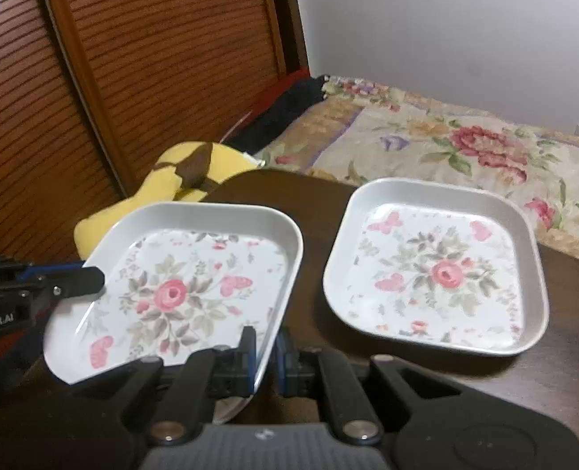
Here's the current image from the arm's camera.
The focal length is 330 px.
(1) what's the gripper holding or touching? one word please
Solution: tray
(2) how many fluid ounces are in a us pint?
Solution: 16 fluid ounces
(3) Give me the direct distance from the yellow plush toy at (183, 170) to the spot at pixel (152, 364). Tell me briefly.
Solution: Roughly 41.7 cm.
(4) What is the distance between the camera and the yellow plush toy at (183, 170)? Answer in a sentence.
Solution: I'd estimate 46.0 cm.
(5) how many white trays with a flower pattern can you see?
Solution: there are two of them.
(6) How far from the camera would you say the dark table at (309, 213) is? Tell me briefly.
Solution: Roughly 27.7 cm from the viewpoint.
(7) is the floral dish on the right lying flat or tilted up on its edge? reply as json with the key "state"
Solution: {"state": "flat"}
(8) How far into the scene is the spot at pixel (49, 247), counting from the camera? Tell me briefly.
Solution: Roughly 59.4 cm from the viewpoint.
